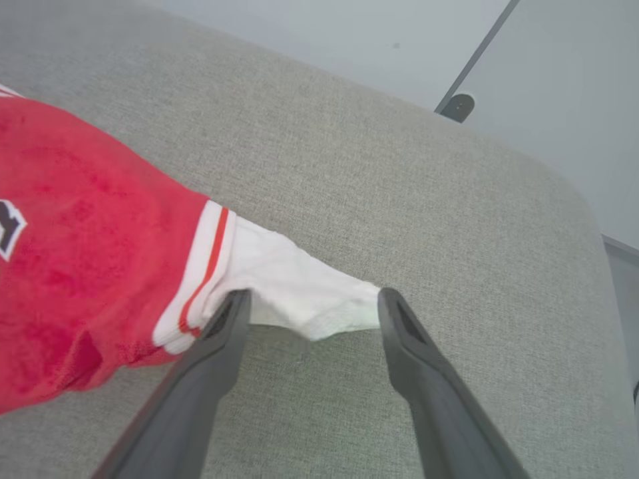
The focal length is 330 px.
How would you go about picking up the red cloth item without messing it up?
Pinch a fold of the soft fabric gently and lift it slowly so it doesn't snag or stretch.
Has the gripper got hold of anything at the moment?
It doesn't look like it has a firm hold on anything; its fingers are open on either side of the white fabric end.
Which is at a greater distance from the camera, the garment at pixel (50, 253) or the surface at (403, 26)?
The surface at (403, 26).
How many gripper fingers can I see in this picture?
There are two gripper fingers in view.
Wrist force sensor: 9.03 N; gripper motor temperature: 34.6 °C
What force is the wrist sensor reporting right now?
The wrist force sensor is reading 9.03 N.
